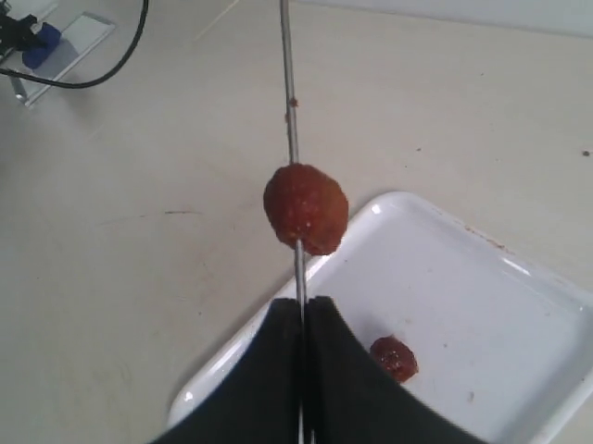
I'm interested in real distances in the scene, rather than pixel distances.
distance between point column 440, row 239 and point column 78, row 284 ... 41.8 cm
estimated depth of point column 440, row 239 ... 33.4 cm
point column 372, row 374 observed depth ... 8.0 cm
estimated 3D distance, point column 506, row 116 to point column 372, row 374 ... 35.2 cm
point column 369, row 263 → point column 539, row 218 length ... 12.1 cm
point column 369, row 263 depth from viewpoint ... 35.2 cm
camera depth of point column 586, row 340 ... 25.1 cm
point column 539, row 218 depth ... 31.0 cm
